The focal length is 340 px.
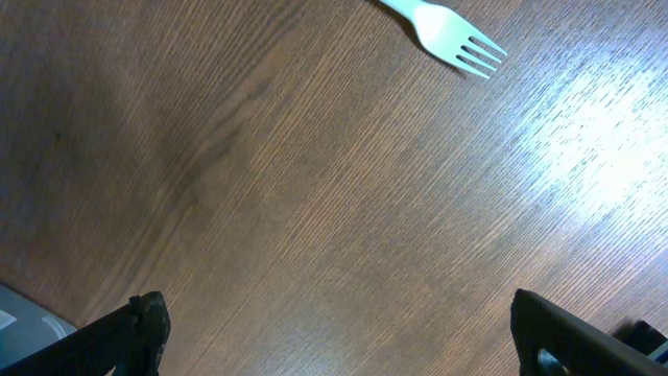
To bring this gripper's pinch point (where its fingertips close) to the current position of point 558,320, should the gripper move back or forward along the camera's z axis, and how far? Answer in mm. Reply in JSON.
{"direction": "back", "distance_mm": 20}

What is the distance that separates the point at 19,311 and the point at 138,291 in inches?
4.04

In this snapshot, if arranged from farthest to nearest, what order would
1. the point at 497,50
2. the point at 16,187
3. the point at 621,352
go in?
the point at 16,187 → the point at 497,50 → the point at 621,352

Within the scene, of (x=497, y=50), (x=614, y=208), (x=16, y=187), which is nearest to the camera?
(x=497, y=50)

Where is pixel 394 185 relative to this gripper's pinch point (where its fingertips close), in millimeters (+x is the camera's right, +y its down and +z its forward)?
(44, -36, 139)

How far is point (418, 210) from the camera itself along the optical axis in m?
0.238

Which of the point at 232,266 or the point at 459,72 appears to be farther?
the point at 232,266

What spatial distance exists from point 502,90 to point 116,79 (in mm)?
255

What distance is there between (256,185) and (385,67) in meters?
0.118

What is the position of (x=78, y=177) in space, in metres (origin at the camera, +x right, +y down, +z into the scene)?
(-0.186, -0.007, 0.248)

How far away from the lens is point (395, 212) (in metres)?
0.239

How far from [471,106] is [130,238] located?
0.866 ft

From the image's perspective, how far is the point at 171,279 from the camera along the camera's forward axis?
0.265 metres

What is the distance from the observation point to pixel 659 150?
21.7 centimetres

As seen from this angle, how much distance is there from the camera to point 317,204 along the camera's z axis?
9.49 inches

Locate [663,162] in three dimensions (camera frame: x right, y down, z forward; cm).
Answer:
(21.6, -1.6, 21.9)

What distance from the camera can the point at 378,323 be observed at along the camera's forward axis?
263mm

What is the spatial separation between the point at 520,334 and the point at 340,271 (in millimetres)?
170

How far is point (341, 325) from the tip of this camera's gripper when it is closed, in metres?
0.186

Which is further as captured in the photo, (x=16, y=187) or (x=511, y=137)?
(x=16, y=187)

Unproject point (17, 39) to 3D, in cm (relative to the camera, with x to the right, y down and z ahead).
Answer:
(-21.0, -9.9, 22.5)

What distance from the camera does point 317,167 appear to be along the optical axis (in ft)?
0.769

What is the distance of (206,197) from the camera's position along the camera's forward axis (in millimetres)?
245

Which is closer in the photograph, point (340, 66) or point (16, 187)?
point (340, 66)

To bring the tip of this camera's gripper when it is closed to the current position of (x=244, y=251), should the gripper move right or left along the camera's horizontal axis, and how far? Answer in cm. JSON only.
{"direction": "left", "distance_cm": 6.5}

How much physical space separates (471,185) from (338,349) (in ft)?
0.539

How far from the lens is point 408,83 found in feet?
0.711
